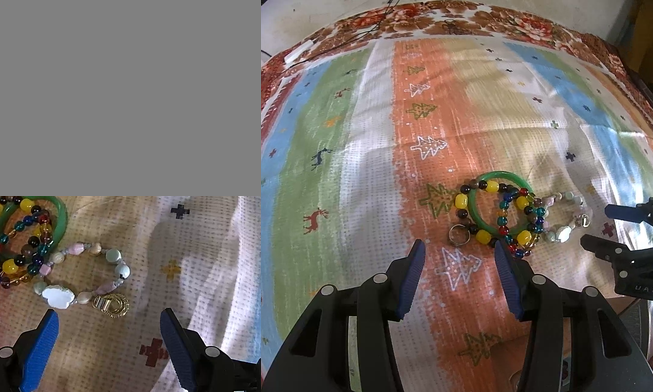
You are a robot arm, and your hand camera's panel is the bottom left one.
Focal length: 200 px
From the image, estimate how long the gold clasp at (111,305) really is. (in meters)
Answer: 0.026
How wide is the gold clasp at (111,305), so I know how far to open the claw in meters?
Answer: 0.017
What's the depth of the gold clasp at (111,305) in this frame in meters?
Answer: 0.138
